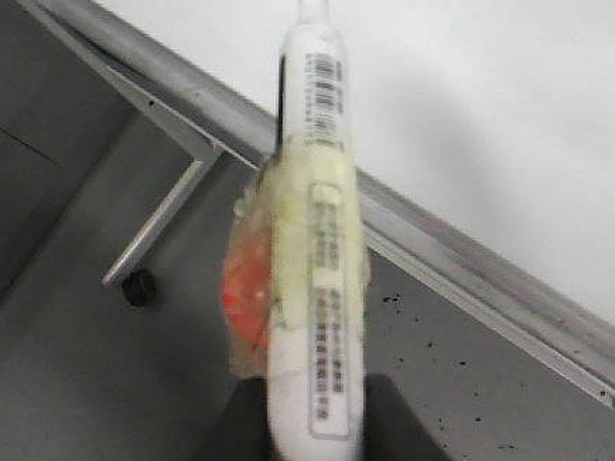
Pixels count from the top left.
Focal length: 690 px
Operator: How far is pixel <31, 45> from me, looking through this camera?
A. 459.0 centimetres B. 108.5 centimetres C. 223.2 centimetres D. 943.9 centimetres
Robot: B
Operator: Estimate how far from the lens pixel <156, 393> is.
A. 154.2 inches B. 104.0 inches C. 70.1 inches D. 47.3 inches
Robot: D
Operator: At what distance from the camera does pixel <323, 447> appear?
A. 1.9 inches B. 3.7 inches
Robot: B
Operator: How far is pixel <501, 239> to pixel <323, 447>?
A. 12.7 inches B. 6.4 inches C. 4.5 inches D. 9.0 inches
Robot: B
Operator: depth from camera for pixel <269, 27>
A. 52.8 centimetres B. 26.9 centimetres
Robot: B
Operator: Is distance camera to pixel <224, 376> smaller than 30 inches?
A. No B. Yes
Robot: A
